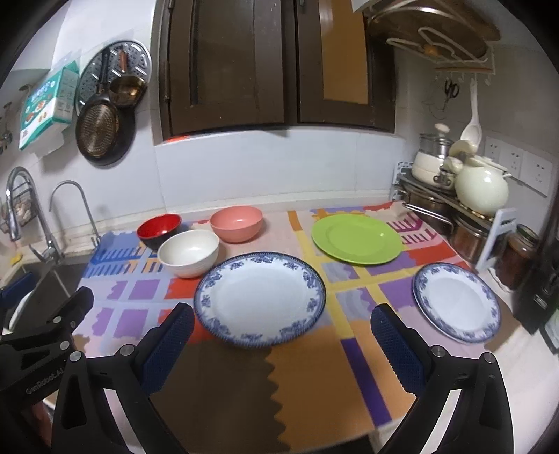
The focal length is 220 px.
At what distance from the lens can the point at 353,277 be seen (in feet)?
1.235

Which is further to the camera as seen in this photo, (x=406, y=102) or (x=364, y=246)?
(x=406, y=102)

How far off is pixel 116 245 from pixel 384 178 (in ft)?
2.756

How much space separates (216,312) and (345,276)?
231 mm

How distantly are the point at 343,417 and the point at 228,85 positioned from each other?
69.4cm

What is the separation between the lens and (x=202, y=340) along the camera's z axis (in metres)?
0.265

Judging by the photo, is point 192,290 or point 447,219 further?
point 447,219

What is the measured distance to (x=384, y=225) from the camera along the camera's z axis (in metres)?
0.505

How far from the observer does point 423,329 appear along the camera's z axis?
0.848ft

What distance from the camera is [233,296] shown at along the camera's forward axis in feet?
1.115

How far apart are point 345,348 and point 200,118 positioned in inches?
23.29

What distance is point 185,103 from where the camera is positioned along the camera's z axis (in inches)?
17.65

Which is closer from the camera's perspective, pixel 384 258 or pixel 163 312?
pixel 163 312

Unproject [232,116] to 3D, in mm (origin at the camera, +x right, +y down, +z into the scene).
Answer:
(-126, -308, 459)

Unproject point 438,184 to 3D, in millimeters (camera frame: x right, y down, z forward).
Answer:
(409, -149, 445)

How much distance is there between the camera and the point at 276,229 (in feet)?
1.748

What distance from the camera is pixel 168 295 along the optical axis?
339 millimetres
